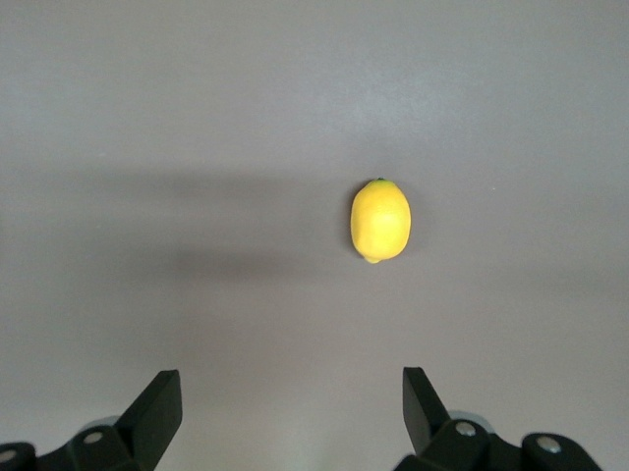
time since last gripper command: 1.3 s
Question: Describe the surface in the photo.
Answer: a plain, smooth grey surface

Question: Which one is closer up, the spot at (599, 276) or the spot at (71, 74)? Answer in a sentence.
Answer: Comparing how far the spot at (599, 276) and the spot at (71, 74) are from the camera, the nearer is the spot at (71, 74).

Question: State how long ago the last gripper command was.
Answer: The last gripper command was 1.3 s ago.

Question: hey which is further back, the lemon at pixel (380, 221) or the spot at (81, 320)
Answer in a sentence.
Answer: Seen from the camera, of the lemon at pixel (380, 221) and the spot at (81, 320) the further one is the spot at (81, 320).

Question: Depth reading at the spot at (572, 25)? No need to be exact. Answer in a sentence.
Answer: Along the camera's viewing axis, the spot at (572, 25) is 392 mm out.

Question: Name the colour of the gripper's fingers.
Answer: black

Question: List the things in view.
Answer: a lemon and two gripper fingers

